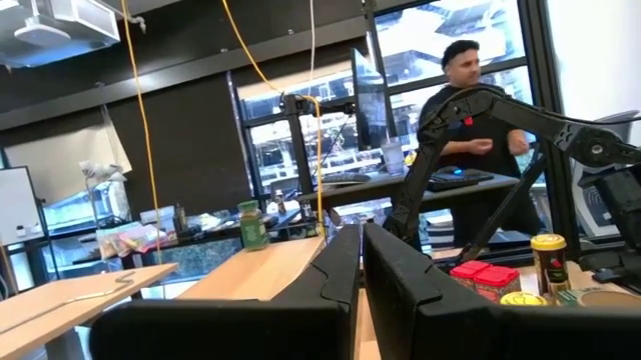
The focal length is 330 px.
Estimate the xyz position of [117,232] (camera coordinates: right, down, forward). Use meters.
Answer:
(-1.497, 0.355, 2.340)

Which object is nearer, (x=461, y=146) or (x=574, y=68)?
(x=461, y=146)

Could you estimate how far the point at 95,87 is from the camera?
10.595 ft

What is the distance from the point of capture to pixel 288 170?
3.168 metres

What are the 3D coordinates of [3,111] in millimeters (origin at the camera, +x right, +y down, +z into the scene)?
(-3351, -759, 3368)

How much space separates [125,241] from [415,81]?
9.423ft

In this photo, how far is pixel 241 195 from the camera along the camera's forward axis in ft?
10.502

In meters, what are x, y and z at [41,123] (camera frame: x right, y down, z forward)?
(-2.949, -0.632, 3.355)

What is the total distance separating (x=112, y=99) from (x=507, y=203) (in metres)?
3.665

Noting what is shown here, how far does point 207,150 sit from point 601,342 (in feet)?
11.106

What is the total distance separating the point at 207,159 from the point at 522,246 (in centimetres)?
294.8

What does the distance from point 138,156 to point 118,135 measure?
0.979 feet

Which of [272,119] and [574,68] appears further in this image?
[272,119]

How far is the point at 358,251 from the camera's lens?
0.263 ft

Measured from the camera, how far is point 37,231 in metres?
3.446

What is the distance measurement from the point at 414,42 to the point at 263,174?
6.437 feet

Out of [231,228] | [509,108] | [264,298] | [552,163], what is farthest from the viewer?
[231,228]

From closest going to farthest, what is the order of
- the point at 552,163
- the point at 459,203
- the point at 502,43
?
the point at 552,163 → the point at 459,203 → the point at 502,43

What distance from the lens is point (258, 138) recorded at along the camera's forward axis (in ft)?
10.383

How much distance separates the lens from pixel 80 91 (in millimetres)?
3250

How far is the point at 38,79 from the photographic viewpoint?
328.8cm

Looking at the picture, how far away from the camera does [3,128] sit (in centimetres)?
338.5

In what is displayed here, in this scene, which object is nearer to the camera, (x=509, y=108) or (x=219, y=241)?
(x=509, y=108)
